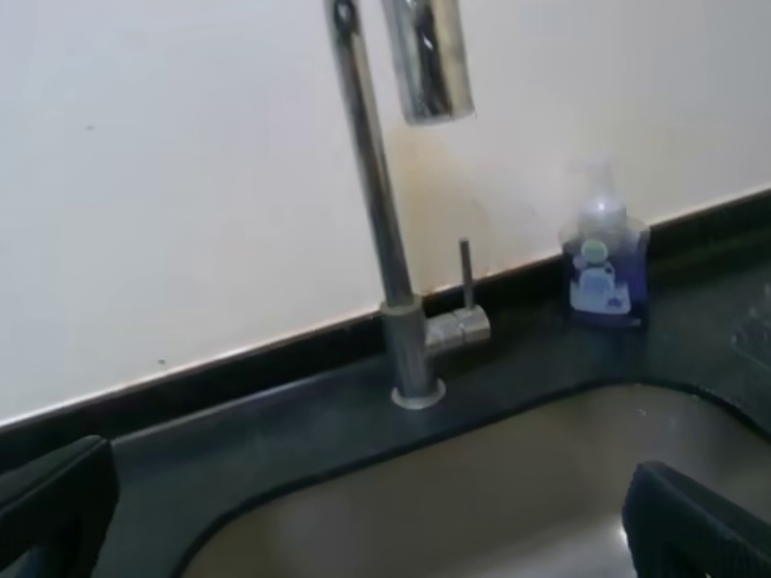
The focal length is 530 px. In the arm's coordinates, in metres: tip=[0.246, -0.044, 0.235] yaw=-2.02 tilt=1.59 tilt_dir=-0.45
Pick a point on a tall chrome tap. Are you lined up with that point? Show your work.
Tall chrome tap: pixel (386, 225)
Going straight down, the gripper lands: below the picture
Offset right in the picture ≈ -0.011 m
Offset up in the picture ≈ 0.327 m
Picture right, in the arm's axes = (cos(yaw), sin(yaw)) = (cos(-2.02), sin(-2.02)) = (-0.434, -0.901)
Picture up, in the arm's axes = (-sin(yaw), cos(yaw)) = (0.901, -0.434)
Move = offset right · picture right + offset up · picture up = -0.011 · (-0.434, -0.901) + 0.327 · (0.901, -0.434) = (0.299, -0.132) m
Goal = tip + move = (0.246, -0.044) + (0.299, -0.132) = (0.545, -0.176) m
Length of the move = √(0.299² + (-0.132)²) = 0.327 m
Lined up (within 0.02 m)? 0.327 ≥ 0.02, so no
